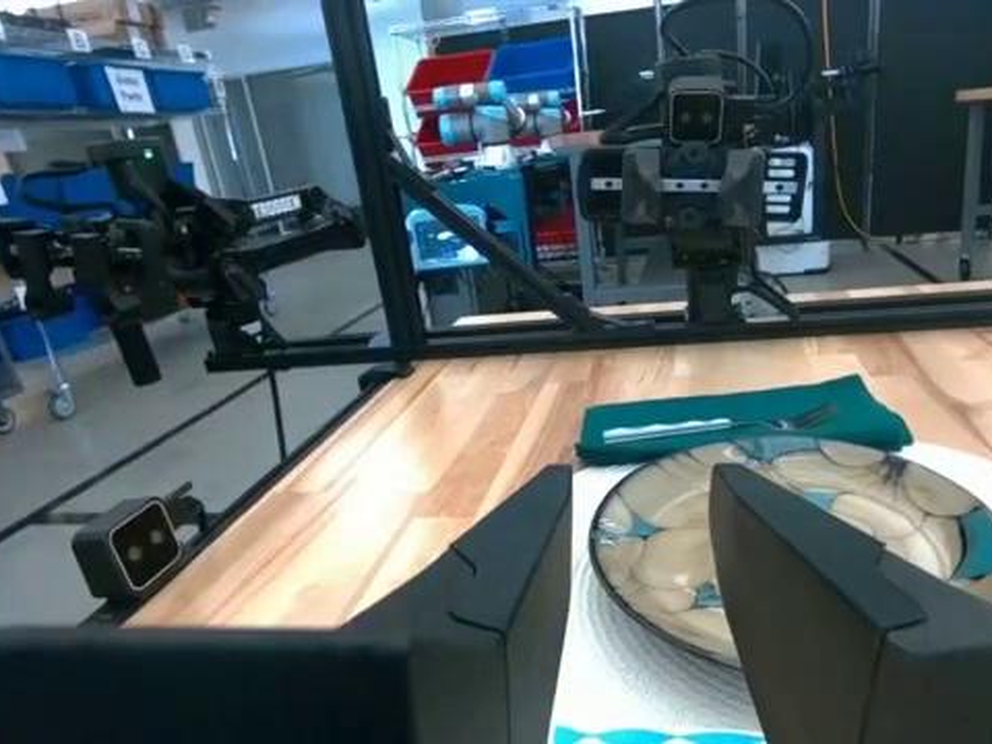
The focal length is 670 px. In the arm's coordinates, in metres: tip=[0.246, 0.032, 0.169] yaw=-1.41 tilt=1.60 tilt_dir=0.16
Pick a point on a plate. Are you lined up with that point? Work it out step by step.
Plate: pixel (887, 494)
Spot straight below the gripper: below the picture
Gap right in the picture: about 0.157 m
Gap up in the picture: about 0.257 m
Picture right, in the arm's axes = (cos(yaw), sin(yaw)) = (cos(-1.41), sin(-1.41)) = (0.160, -0.987)
Picture up, in the arm's axes = (-sin(yaw), cos(yaw)) = (0.987, 0.160)
Move = gap right * picture right + gap up * picture up = 0.157 * (0.160, -0.987) + 0.257 * (0.987, 0.160) = (0.279, -0.114) m
Target = tip + move = (0.246, 0.032) + (0.279, -0.114) = (0.525, -0.082) m
Distance to move = sqrt(0.279^2 + (-0.114)^2) = 0.301 m
Lined up (within 0.02 m)? 0.301 >= 0.02, so no
